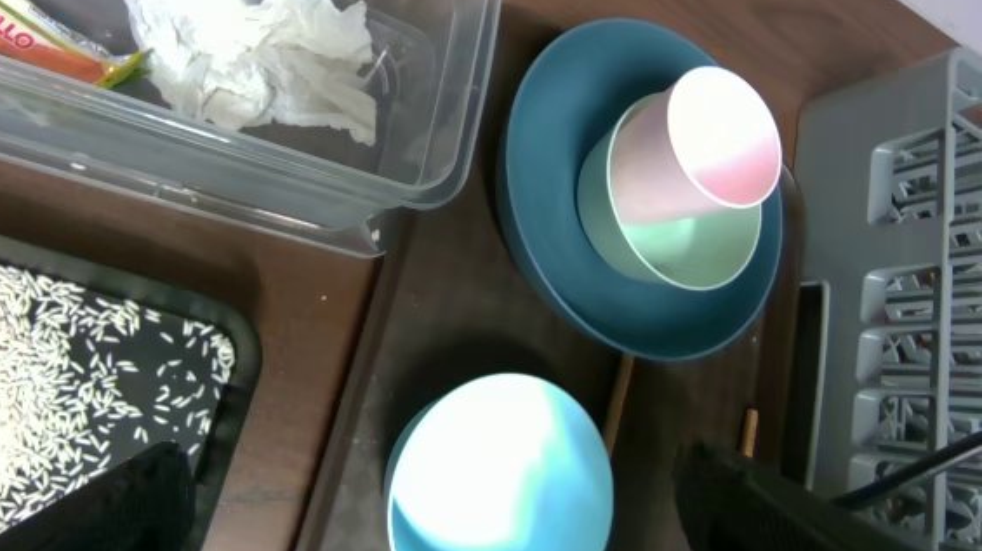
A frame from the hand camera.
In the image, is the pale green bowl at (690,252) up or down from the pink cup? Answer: down
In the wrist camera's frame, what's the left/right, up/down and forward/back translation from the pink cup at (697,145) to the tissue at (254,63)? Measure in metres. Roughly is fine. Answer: left by 0.23; up by 0.03; back by 0.04
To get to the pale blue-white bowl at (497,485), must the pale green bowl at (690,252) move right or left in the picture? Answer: left
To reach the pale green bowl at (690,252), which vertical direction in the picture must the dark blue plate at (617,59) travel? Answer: down
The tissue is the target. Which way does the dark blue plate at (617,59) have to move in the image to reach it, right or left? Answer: left
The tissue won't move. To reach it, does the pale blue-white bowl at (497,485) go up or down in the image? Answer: up
